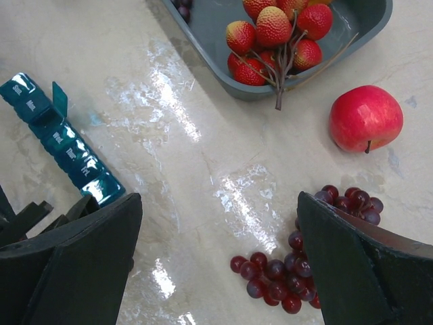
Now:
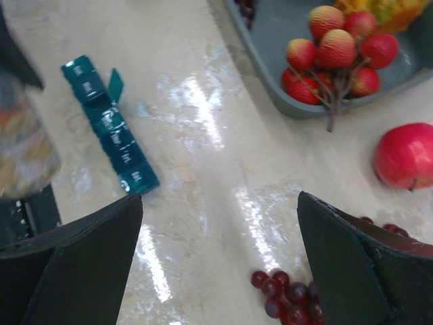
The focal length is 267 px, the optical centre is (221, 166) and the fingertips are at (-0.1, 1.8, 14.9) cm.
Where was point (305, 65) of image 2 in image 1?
[246, 47]
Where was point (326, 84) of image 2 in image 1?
[270, 62]
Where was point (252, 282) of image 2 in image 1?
[232, 268]
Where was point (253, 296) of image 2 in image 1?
[235, 281]
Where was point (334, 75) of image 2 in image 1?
[277, 52]
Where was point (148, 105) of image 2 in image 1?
[100, 113]
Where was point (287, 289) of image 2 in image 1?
[265, 268]
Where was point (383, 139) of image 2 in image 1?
[334, 107]
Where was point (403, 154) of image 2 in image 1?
[353, 119]
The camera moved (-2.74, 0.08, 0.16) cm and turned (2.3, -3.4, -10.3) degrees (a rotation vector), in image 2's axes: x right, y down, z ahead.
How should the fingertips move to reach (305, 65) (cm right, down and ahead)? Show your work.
In image 1: (246, 47)
Lens distortion: small
Corrected for the turn = (246, 47) rotated by (-2.3, 3.4, 10.3) degrees = (281, 66)
Disparity in x = 281 - 305 = -24 px
Pixels from centre = 281 - 221 = 60 px
Depth = (focal length * move right - pixels from centre * move ahead) / disparity = (267 * (-2.74) - 60 * 0.16) / (-24) = (-731.58 - 9.6) / (-24) = -741.18 / (-24) = 30.9 cm
Right of the camera = (x - centre x) * depth / focal length = (305 - 221) * 30.9 / 267 = 9.7 cm
Down from the camera = (y - centre y) * depth / focal length = (65 - 166) * 30.9 / 267 = -11.7 cm
From the fingertips = (right, down, depth) - fingertips = (9.7, -11.7, 30.9) - (-0.1, 1.8, 14.9) = (9.8, -13.5, 16.0) cm
Between the fingers? no
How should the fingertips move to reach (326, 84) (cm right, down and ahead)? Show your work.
In image 1: (270, 62)
Lens distortion: small
Corrected for the turn = (270, 62) rotated by (-2.3, 3.4, 10.3) degrees = (303, 84)
Disparity in x = 303 - 326 = -23 px
Pixels from centre = 303 - 221 = 82 px
Depth = (focal length * move right - pixels from centre * move ahead) / disparity = (267 * (-2.74) - 82 * 0.16) / (-23) = (-731.58 - 13.12) / (-23) = -744.7 / (-23) = 32.4 cm
Right of the camera ≈ 12.8 cm
Down from the camera ≈ -10.1 cm
From the fingertips = (right, down, depth) - fingertips = (12.8, -10.1, 32.4) - (-0.1, 1.8, 14.9) = (12.9, -11.9, 17.5) cm
Between the fingers? no
